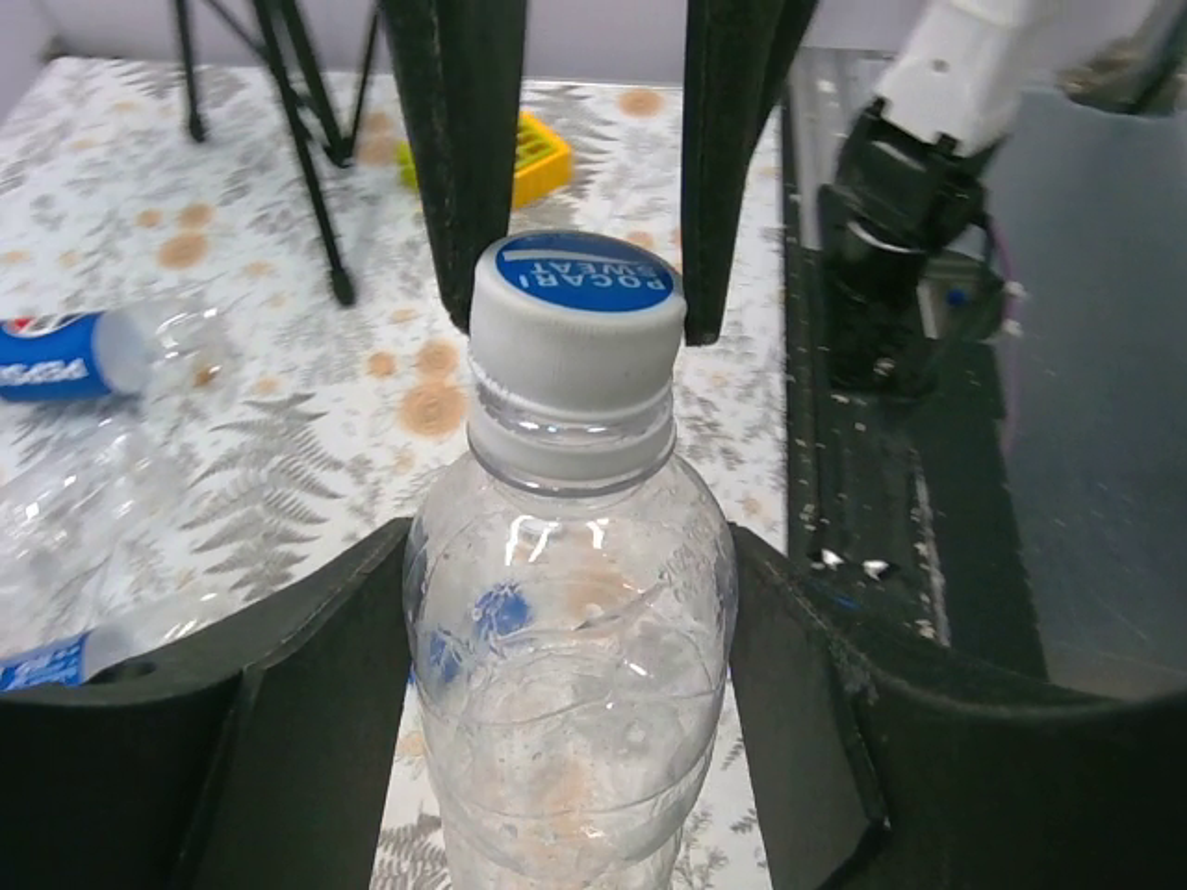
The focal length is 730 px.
Looking at the picture, what's the actual width of the white cap? In centimetres, please. Answer: 2.7 centimetres
Give the depth of the bottle @ <570, 575> relative to the camera. In centimetres, please. Answer: 10.9 centimetres
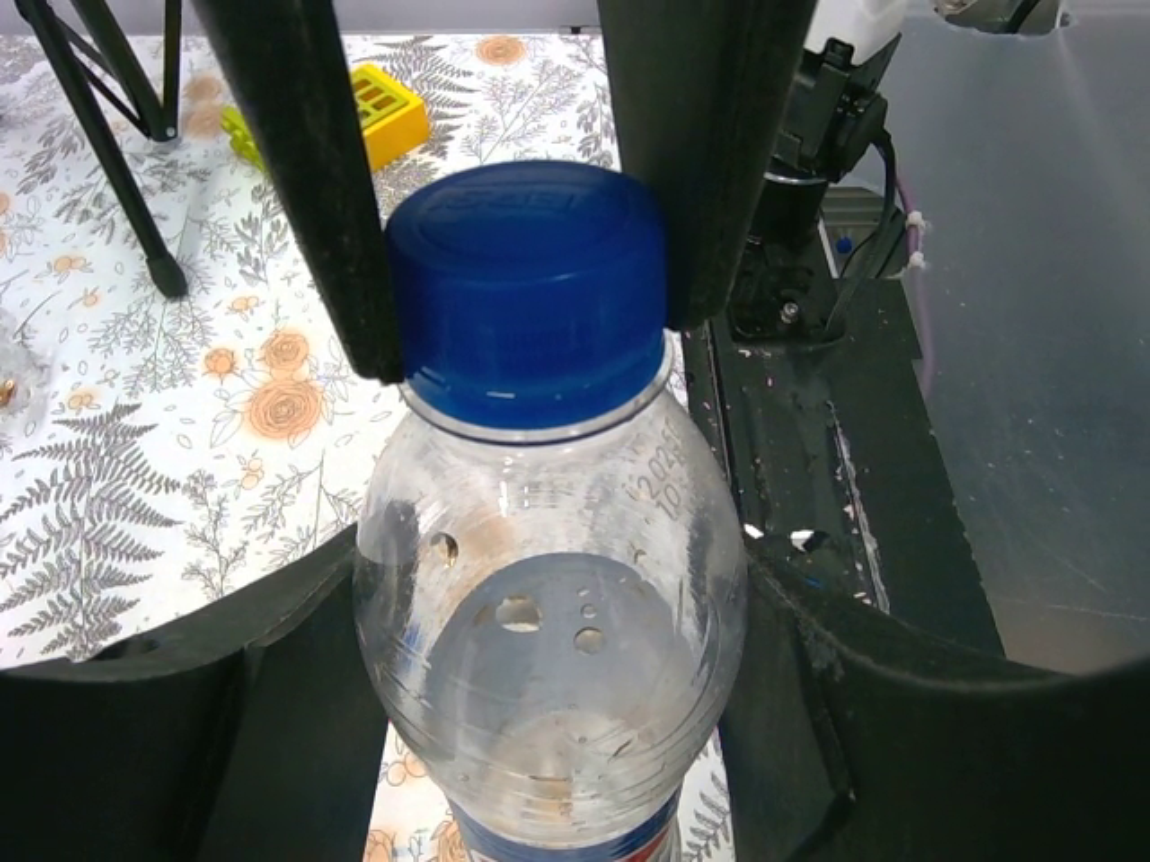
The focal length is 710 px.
Looking at the picture, what's the actual width of the blue cap @ <529, 270>? In centimetres, please. Answer: 2.7 centimetres
Give the depth of the bottle relative to the camera. In centimetres, please. Answer: 8.1 centimetres
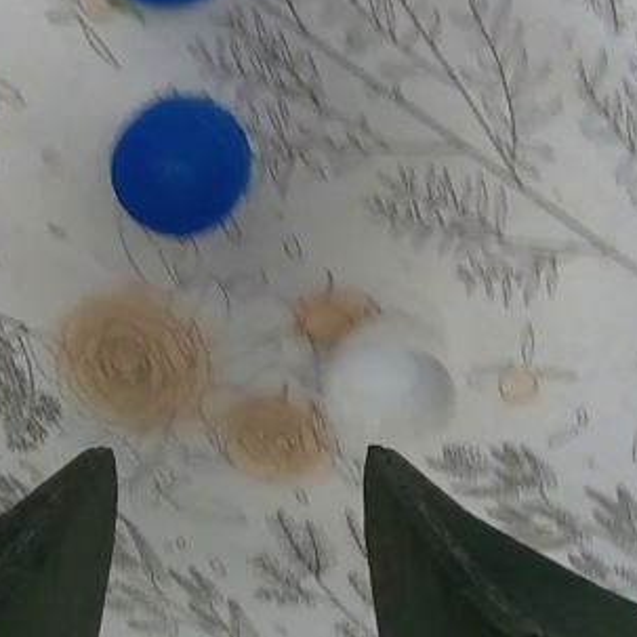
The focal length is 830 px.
Give the depth of the white cap @ <387, 387> relative to the camera. In centimetres, please. Answer: 20.8 centimetres
